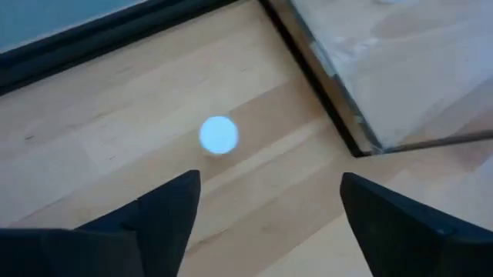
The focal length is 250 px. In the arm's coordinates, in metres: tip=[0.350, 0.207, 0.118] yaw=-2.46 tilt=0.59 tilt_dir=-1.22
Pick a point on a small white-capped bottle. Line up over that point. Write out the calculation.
Small white-capped bottle: pixel (218, 135)
Spot straight below the gripper: (232, 189)
Error right in the image ~ -0.019 m
Error up in the image ~ 0.035 m
Image right, in the arm's axes = (cos(yaw), sin(yaw)) = (cos(-2.46), sin(-2.46)) = (-0.777, -0.630)
Image up, in the arm's axes = (-sin(yaw), cos(yaw)) = (0.630, -0.777)
Move = error right * image right + error up * image up = -0.019 * (-0.777, -0.630) + 0.035 * (0.630, -0.777) = (0.037, -0.015) m
Target = tip + move = (0.350, 0.207) + (0.037, -0.015) = (0.387, 0.192) m
Length of the move = sqrt(0.037**2 + (-0.015)**2) = 0.040 m
Already lined up (within 0.02 m)? 0.040 >= 0.02, so no
